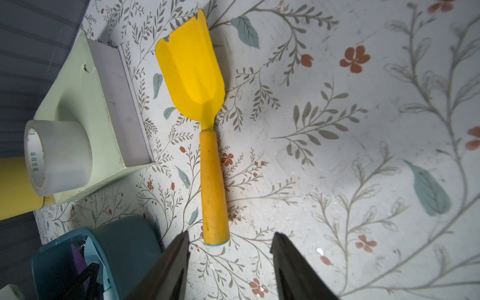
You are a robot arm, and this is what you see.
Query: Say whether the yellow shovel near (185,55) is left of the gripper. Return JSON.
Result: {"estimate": true}
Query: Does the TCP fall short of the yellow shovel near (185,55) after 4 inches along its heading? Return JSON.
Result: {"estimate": true}
